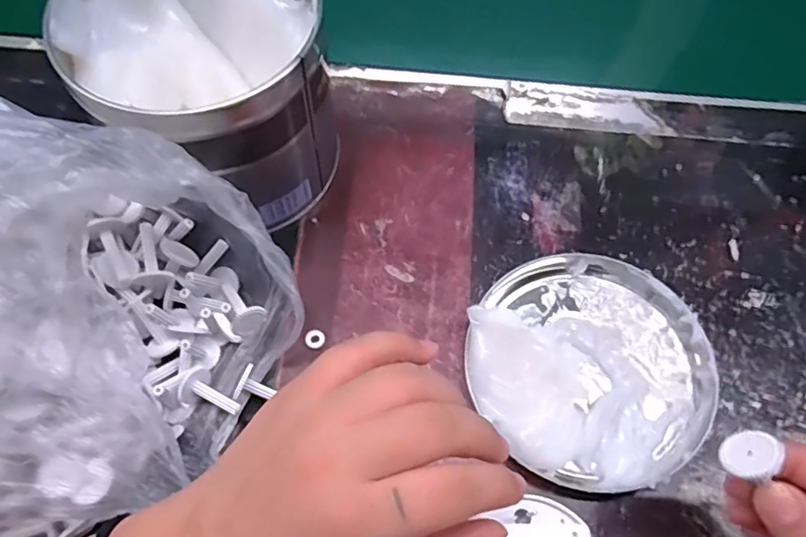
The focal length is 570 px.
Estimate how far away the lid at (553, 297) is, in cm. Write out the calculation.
Endpoints: (597, 255), (597, 493)
Physical size ≈ 12.5 cm
Size in the image = 493 − 255 = 238 px
Depth = focal length × physical size / size in the image = 570 × 12.5 / 238 = 29.9 cm
